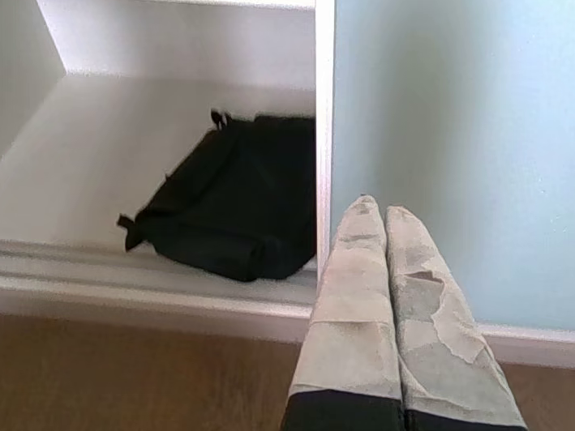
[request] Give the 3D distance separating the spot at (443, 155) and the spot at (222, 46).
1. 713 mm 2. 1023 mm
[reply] 1
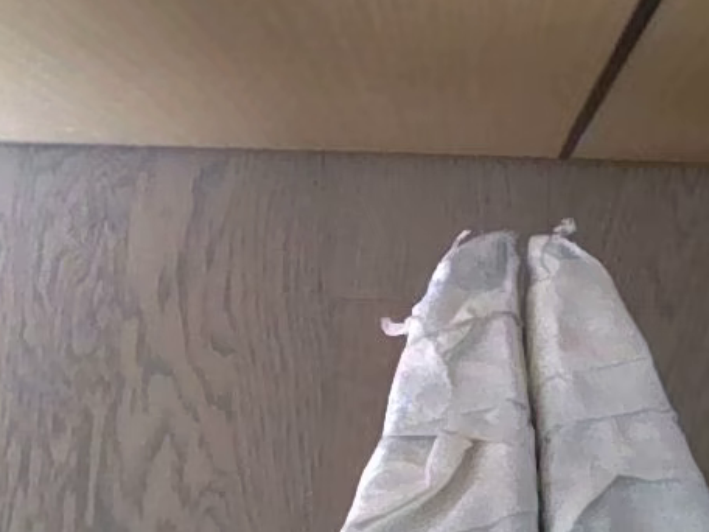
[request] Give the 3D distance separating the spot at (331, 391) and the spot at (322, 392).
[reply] 6 mm
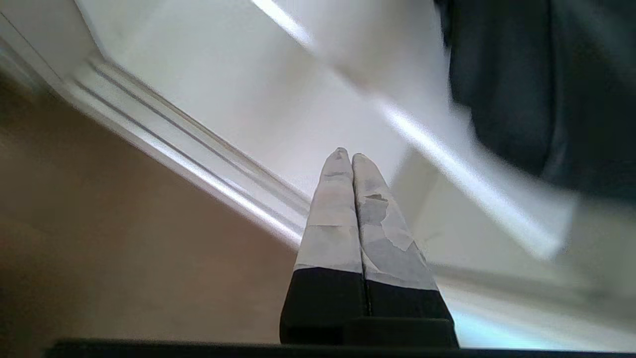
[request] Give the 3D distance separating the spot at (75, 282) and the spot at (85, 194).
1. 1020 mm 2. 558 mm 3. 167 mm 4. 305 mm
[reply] 3
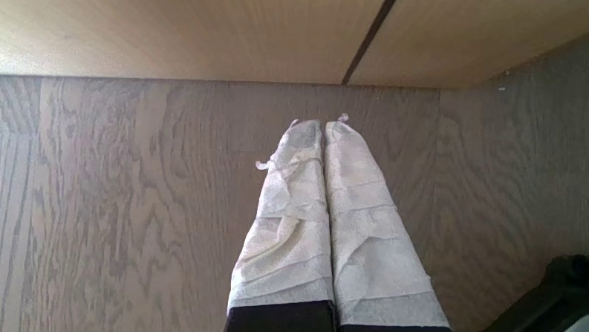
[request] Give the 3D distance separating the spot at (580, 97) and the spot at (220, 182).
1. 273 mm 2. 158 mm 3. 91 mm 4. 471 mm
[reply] 4
